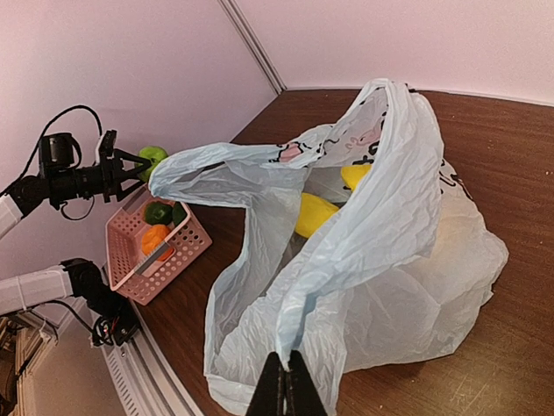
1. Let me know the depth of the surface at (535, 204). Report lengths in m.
0.286
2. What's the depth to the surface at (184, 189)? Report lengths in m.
0.302
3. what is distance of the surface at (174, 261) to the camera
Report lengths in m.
0.519
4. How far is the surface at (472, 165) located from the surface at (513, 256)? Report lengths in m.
0.163
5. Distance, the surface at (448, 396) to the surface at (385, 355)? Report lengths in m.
0.087
